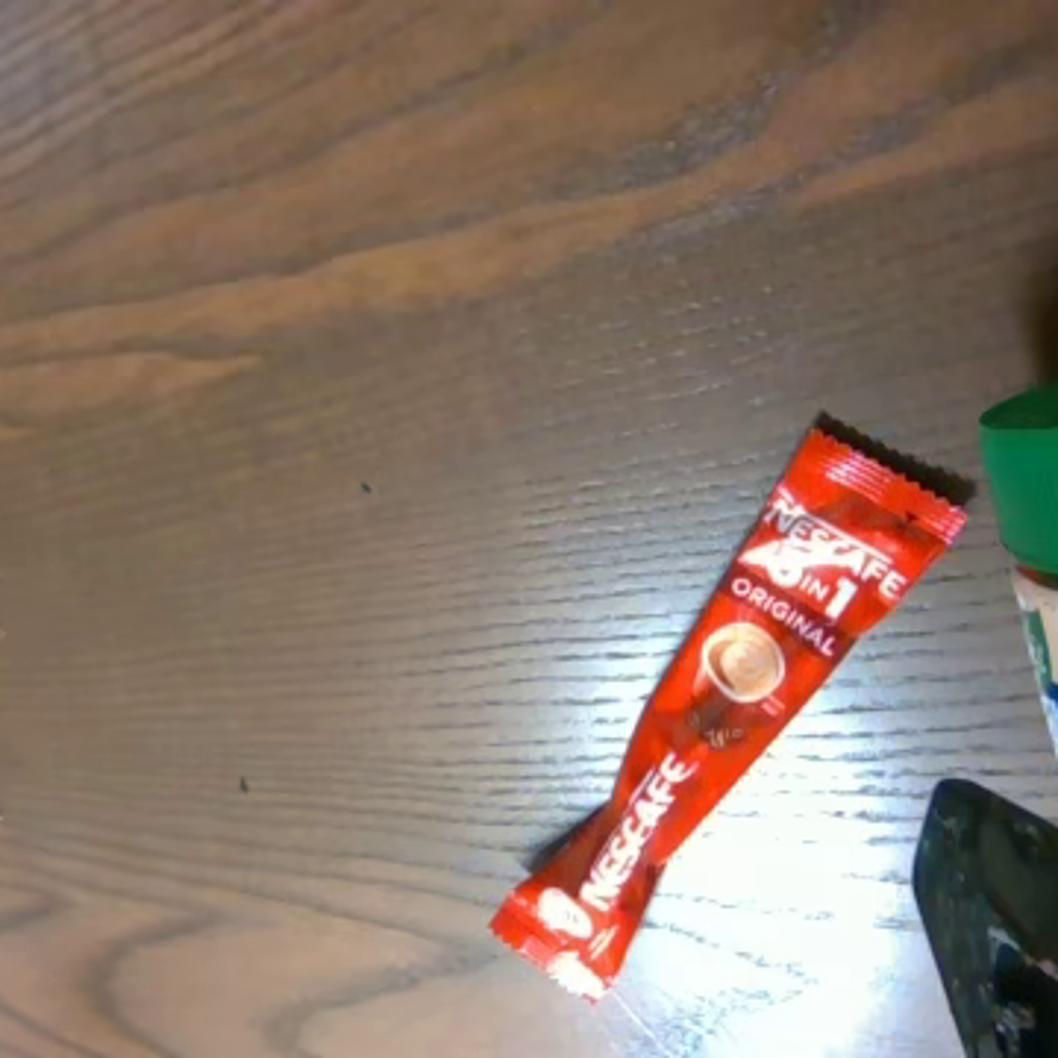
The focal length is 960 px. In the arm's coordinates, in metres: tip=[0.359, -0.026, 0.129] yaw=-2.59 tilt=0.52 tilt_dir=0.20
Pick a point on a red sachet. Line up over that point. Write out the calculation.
Red sachet: pixel (853, 530)
Going straight down, the gripper lands at: (715, 543)
Error right in the image ≈ 0.028 m
Error up in the image ≈ 0.009 m
Image right, in the arm's axes = (cos(yaw), sin(yaw)) = (cos(-2.59), sin(-2.59)) = (-0.852, -0.524)
Image up, in the arm's axes = (-sin(yaw), cos(yaw)) = (0.524, -0.852)
Move = error right × image right + error up × image up = 0.028 × (-0.852, -0.524) + 0.009 × (0.524, -0.852) = (-0.019, -0.022) m
Goal = tip + move = (0.359, -0.026) + (-0.019, -0.022) = (0.340, -0.048) m
Length of the move = √((-0.019)² + (-0.022)²) = 0.029 m
Already lined up (within 0.02 m)? 0.029 ≥ 0.02, so no
